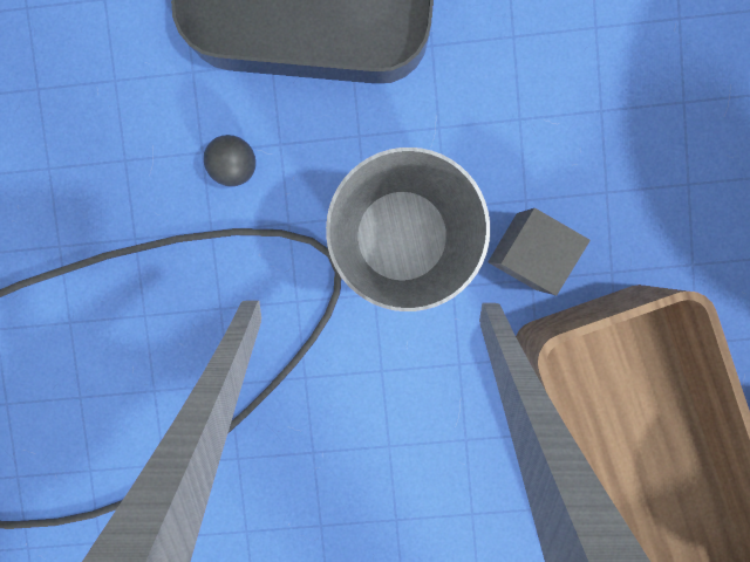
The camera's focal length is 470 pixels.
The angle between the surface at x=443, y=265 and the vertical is 11 degrees.
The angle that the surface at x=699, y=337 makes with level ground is 90 degrees.
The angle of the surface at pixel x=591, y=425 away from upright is 90 degrees.
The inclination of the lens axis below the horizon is 86 degrees.
